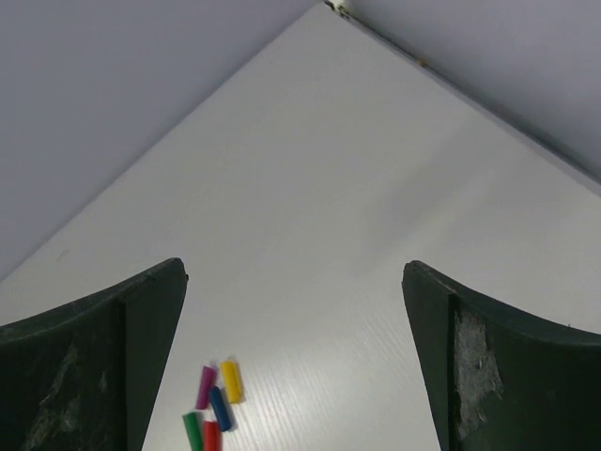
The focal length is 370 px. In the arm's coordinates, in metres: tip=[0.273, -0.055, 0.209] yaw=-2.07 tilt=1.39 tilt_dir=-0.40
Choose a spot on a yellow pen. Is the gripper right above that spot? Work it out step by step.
Yellow pen: pixel (230, 373)
Going straight down, the gripper lands at: (415, 343)
Error right in the picture ≈ -0.184 m
Error up in the picture ≈ -0.017 m
Picture right, in the arm's axes = (cos(yaw), sin(yaw)) = (cos(-2.07), sin(-2.07)) = (-0.479, -0.878)
Picture up, in the arm's axes = (-sin(yaw), cos(yaw)) = (0.878, -0.479)
Move = error right · picture right + error up · picture up = -0.184 · (-0.479, -0.878) + (-0.017) · (0.878, -0.479) = (0.073, 0.170) m
Goal = tip + move = (0.273, -0.055) + (0.073, 0.170) = (0.346, 0.115) m
Distance to move = √(0.073² + 0.170²) = 0.185 m
Lined up (within 0.02 m)? 0.185 ≥ 0.02, so no
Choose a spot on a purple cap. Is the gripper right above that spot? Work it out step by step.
Purple cap: pixel (209, 373)
Going straight down, the gripper lands at: (415, 343)
Error right in the picture ≈ -0.212 m
Error up in the picture ≈ -0.016 m
Picture right, in the arm's axes = (cos(yaw), sin(yaw)) = (cos(-2.07), sin(-2.07)) = (-0.479, -0.878)
Picture up, in the arm's axes = (-sin(yaw), cos(yaw)) = (0.878, -0.479)
Move = error right · picture right + error up · picture up = -0.212 · (-0.479, -0.878) + (-0.016) · (0.878, -0.479) = (0.087, 0.194) m
Goal = tip + move = (0.273, -0.055) + (0.087, 0.194) = (0.360, 0.139) m
Distance to move = √(0.087² + 0.194²) = 0.213 m
Lined up (within 0.02 m)? 0.213 ≥ 0.02, so no
